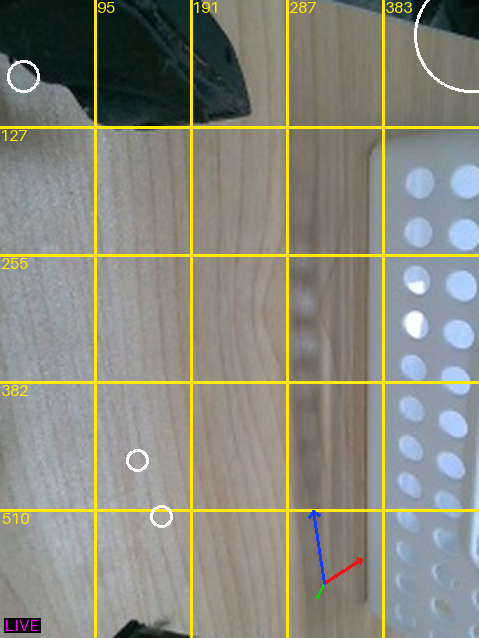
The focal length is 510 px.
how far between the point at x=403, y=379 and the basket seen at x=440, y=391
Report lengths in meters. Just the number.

0.014

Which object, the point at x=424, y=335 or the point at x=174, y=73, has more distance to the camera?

point at x=424, y=335

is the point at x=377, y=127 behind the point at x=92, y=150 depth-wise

Yes.

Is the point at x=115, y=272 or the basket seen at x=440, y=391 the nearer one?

point at x=115, y=272

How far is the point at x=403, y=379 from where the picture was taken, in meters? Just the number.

0.174

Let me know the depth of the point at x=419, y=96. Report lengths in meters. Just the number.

0.183

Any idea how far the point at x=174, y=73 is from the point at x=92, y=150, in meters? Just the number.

0.050

